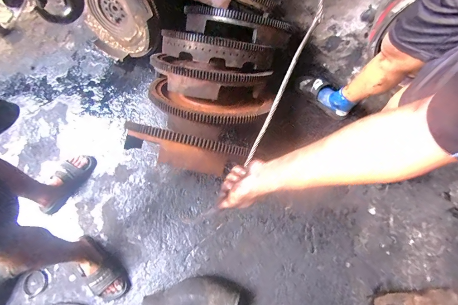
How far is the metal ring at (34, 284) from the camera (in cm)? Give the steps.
Edge pixels: (22, 290), (49, 274)
Actual size ≈ 12.6 cm
Apparent size = √((49 − 22)² + (290 − 274)²) = 31 px
Focal length ≈ 250 px
Depth = focal length × actual size / apparent size = 250 × 12.6 / 31 = 101.6 cm
